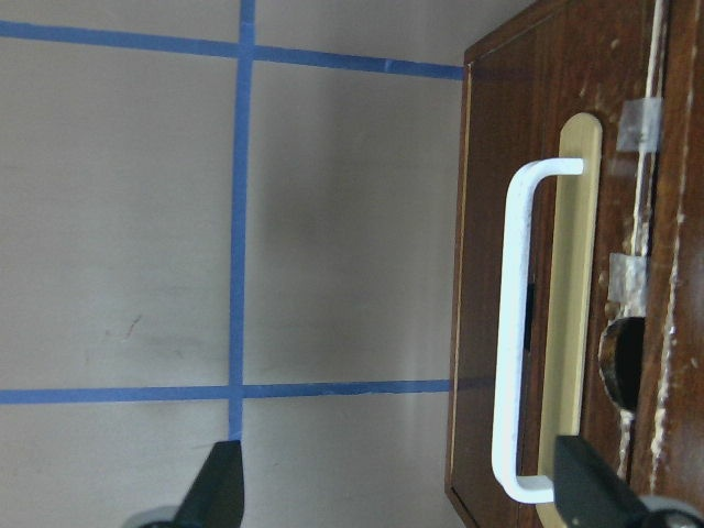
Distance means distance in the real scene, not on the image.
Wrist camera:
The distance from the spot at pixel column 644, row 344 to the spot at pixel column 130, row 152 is 12.6 inches.
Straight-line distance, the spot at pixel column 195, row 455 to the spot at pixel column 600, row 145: 13.1 inches.
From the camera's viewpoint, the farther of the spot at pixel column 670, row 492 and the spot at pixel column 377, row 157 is the spot at pixel column 377, row 157.
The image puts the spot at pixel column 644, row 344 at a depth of 7.9 inches.
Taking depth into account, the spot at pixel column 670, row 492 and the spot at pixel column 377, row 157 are 10.5 inches apart.
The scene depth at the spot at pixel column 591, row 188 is 8.9 inches.
